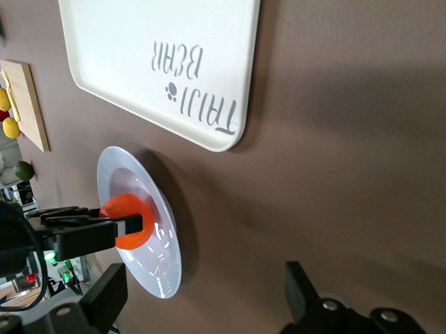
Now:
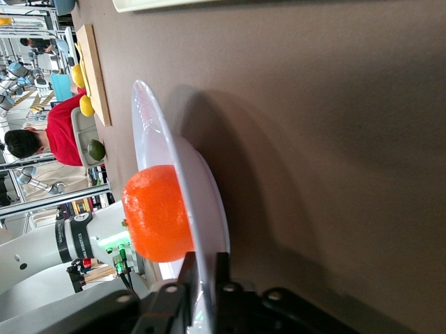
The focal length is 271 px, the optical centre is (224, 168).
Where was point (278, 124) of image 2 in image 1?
[184, 174]
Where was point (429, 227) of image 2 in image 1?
[227, 210]
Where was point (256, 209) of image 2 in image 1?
[178, 210]
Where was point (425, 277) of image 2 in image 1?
[228, 225]
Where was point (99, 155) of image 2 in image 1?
[27, 176]
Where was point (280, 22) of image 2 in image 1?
[181, 138]
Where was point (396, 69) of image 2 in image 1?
[214, 165]
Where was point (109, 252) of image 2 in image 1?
[54, 264]
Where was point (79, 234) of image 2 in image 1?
hidden
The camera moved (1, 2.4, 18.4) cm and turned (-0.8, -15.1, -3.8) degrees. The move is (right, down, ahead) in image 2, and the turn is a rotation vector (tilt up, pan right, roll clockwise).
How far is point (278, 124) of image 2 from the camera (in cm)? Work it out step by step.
Same point in image 1: (184, 174)
Lens distortion: small
Corrected for the turn = (184, 174) rotated by (0.8, 15.1, 3.8) degrees = (256, 170)
Disparity in y = 170 - 124 = 46 px
Pixels from centre = 170 - 168 = 2 px
Depth = (focal length * move down - pixels from centre * move ahead) / disparity = (271 * 2.4 - 2 * 18.4) / 46 = (650.4 - 36.8) / 46 = 613.6 / 46 = 13.3 cm
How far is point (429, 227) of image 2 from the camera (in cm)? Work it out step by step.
Same point in image 1: (227, 210)
Lens distortion: small
Corrected for the turn = (227, 210) rotated by (0.8, 15.1, 3.8) degrees = (297, 210)
Disparity in x = 297 - 429 = -132 px
Pixels from centre = 297 - 224 = 73 px
Depth = (focal length * move right - pixels from centre * move ahead) / disparity = (271 * 1 - 73 * 18.4) / (-132) = (271 - 1343.2) / (-132) = -1072.2 / (-132) = 8.1 cm
